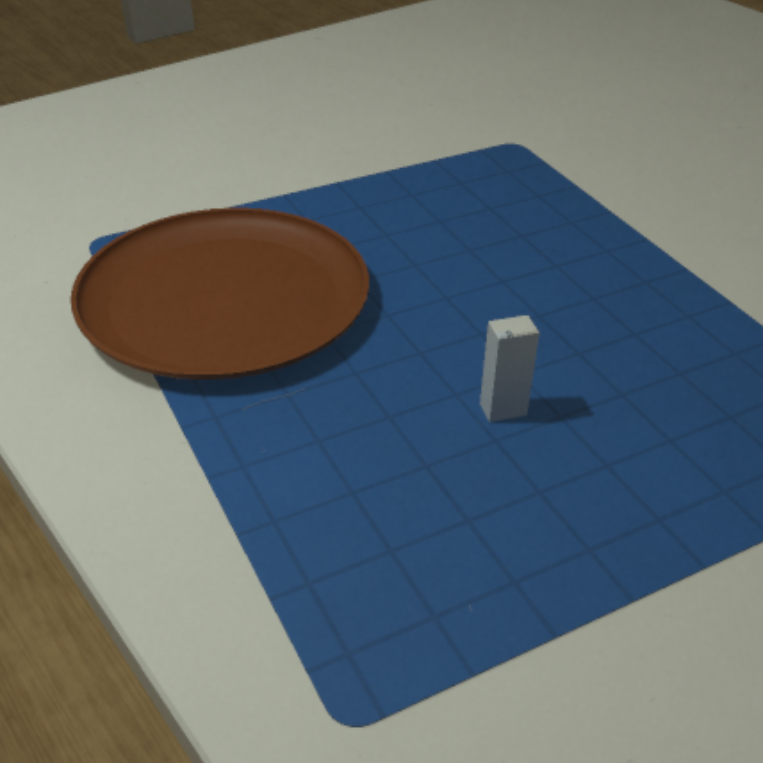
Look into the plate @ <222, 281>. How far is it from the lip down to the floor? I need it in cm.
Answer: Approx. 1.1cm
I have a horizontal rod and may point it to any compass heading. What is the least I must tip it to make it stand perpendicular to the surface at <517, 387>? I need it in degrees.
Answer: Approx. 0°
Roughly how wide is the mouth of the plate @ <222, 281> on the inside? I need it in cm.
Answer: Approx. 15.3cm
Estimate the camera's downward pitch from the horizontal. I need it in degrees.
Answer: Approx. 40°
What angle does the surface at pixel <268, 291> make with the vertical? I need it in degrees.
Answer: Approx. 90°
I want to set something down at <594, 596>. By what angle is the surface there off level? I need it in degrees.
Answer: Approx. 0°
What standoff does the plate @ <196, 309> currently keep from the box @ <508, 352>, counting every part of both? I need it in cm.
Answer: Approx. 7.9cm
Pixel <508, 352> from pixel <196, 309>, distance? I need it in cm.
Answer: Approx. 18.3cm
